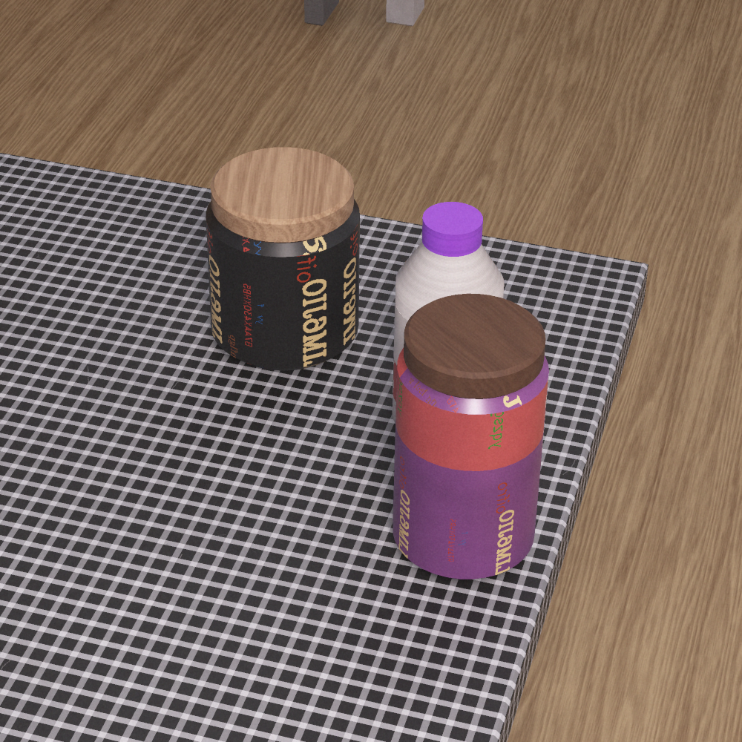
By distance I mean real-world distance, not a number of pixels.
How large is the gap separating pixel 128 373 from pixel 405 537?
0.696 ft

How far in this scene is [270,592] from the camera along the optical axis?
90.6cm

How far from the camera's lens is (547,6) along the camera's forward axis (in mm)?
3175

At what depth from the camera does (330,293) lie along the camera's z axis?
101.6cm

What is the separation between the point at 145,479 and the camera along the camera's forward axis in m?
0.970

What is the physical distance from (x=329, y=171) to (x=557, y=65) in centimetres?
205.2

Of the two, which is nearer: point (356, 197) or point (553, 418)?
point (553, 418)

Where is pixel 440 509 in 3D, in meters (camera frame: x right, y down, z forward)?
(0.032, 0.064, 0.883)

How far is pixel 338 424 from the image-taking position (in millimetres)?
1008

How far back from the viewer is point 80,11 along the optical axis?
313.7 cm

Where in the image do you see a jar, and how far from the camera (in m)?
(283,258), 0.991 m

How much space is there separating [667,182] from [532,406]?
76.17 inches

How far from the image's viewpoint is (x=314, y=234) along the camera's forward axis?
39.03 inches

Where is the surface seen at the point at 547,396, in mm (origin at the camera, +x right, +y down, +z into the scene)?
(96, 14, 1029)

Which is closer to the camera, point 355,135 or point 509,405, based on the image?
point 509,405

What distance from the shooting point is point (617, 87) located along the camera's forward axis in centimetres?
295.9

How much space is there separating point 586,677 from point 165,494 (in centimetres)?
108.9

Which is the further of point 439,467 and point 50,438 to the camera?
point 50,438
